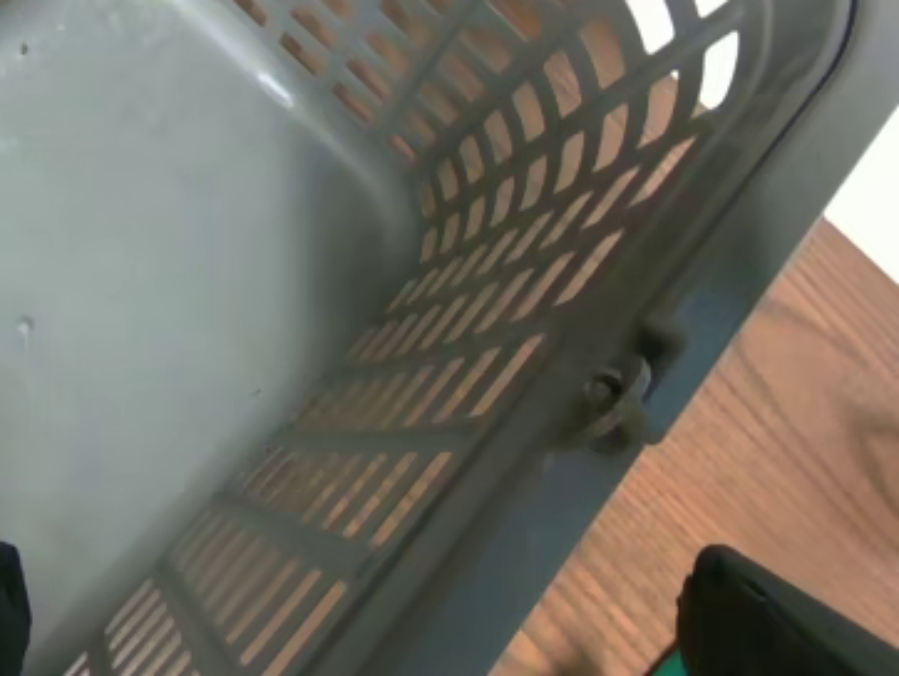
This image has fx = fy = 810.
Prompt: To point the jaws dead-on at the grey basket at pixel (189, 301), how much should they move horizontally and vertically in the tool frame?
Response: Go 76 mm to the left and 94 mm down.

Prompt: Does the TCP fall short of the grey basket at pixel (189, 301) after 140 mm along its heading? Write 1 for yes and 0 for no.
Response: 1

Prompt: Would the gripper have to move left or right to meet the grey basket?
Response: Left, that's it.

